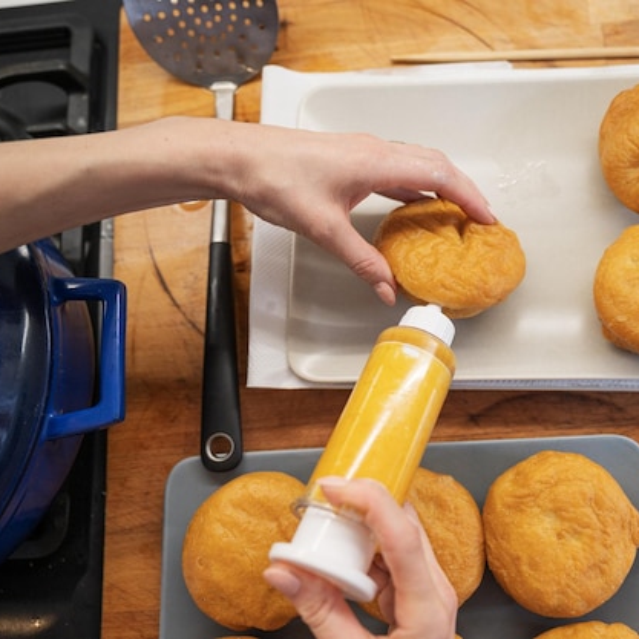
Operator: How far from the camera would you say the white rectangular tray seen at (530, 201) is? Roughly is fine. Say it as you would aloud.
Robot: six hundred ninety-one millimetres
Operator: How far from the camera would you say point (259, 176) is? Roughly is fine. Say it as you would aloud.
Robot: five hundred eighty-four millimetres
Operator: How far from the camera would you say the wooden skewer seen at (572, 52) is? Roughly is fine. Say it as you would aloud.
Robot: seven hundred ten millimetres
